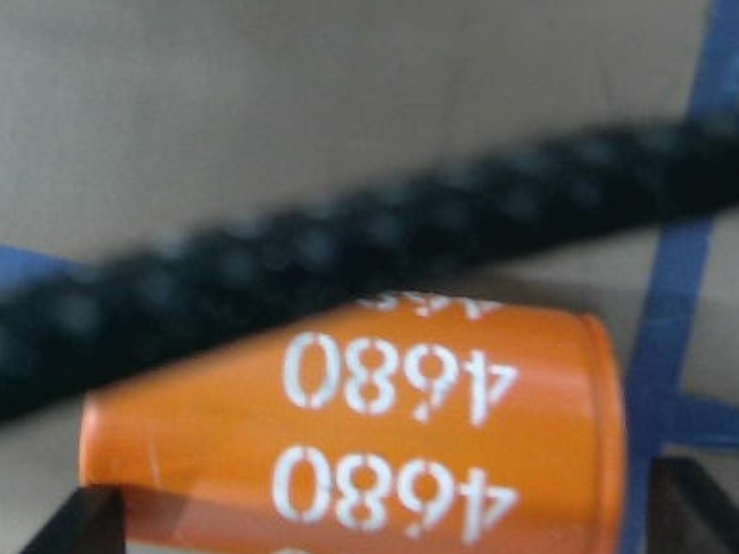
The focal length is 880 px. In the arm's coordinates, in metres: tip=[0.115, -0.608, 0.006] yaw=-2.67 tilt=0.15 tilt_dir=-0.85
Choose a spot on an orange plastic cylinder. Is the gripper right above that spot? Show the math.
Orange plastic cylinder: pixel (358, 458)
Where the gripper would land: (373, 482)
Error right in the picture ≈ -0.003 m
Error up in the picture ≈ 0.013 m
Picture right, in the arm's axes = (cos(yaw), sin(yaw)) = (cos(-2.67), sin(-2.67)) = (-0.891, -0.454)
Picture up, in the arm's axes = (-sin(yaw), cos(yaw)) = (0.454, -0.891)
Move = error right × picture right + error up × picture up = -0.003 × (-0.891, -0.454) + 0.013 × (0.454, -0.891) = (0.009, -0.010) m
Target = tip + move = (0.115, -0.608) + (0.009, -0.010) = (0.124, -0.618) m
Length of the move = √(0.009² + (-0.010)²) = 0.013 m
Lined up (within 0.02 m)? 0.013 < 0.02, so yes
